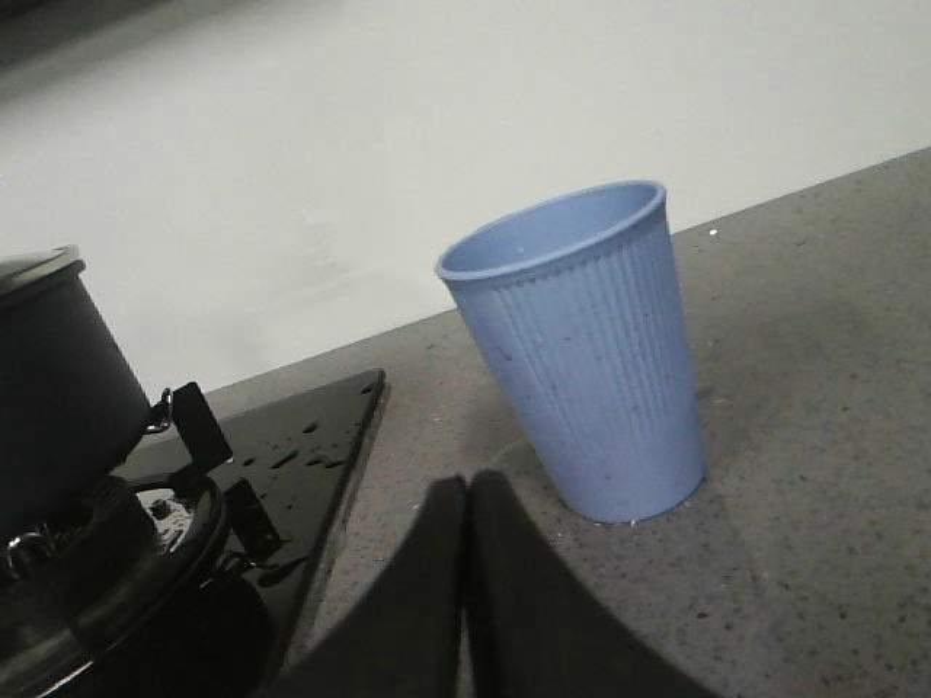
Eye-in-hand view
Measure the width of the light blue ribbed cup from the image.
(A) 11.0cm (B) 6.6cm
B
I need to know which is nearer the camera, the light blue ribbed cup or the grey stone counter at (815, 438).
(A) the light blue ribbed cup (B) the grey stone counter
A
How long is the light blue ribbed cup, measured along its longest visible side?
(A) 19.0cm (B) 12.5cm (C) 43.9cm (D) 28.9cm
B
